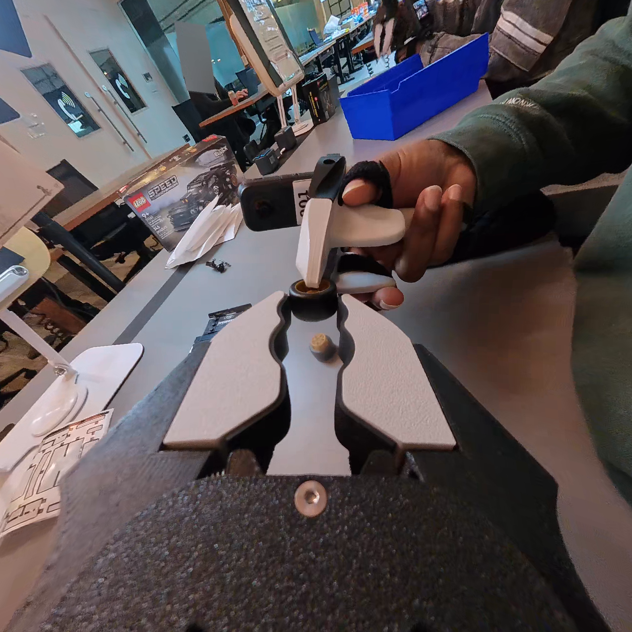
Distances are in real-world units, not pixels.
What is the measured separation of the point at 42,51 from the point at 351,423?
241.46 inches

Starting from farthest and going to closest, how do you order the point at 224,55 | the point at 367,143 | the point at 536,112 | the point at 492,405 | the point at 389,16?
the point at 224,55 > the point at 389,16 > the point at 367,143 > the point at 536,112 > the point at 492,405

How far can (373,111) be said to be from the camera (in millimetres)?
628

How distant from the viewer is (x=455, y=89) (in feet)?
2.049

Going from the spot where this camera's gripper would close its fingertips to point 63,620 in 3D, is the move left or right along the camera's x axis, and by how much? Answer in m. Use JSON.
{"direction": "left", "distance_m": 0.033}

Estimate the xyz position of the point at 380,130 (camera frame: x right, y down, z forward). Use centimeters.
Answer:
(15.7, -45.6, 65.0)

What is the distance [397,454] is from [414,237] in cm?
15.7

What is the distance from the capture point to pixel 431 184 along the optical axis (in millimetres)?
198

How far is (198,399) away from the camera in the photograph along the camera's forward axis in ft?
0.235

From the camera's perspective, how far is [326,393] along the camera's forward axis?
241mm

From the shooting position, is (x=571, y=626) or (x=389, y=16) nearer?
(x=571, y=626)

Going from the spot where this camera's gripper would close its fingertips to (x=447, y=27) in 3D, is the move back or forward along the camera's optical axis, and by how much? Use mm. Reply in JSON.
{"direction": "forward", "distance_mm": 622}

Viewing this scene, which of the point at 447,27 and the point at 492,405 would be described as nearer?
the point at 492,405

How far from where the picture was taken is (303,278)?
0.130 meters

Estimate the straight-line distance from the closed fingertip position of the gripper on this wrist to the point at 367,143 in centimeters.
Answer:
71.1

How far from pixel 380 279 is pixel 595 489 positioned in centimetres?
16.4

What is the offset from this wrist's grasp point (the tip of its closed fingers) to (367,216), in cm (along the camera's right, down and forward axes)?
(3.1, -4.8, 0.9)

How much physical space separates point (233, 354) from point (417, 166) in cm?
18.9

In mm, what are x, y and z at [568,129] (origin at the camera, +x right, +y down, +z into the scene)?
(209, -155, 220)

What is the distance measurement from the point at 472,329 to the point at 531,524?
0.207 metres

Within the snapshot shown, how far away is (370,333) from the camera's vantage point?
99 millimetres

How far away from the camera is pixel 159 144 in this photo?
16.017 ft

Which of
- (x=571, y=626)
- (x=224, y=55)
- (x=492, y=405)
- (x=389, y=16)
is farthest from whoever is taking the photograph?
(x=224, y=55)

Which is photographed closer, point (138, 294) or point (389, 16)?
point (138, 294)

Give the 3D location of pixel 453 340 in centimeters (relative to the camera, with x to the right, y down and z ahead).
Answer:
(11.9, 2.1, 23.1)

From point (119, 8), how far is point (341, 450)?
24.136 ft

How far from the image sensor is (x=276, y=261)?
432 millimetres
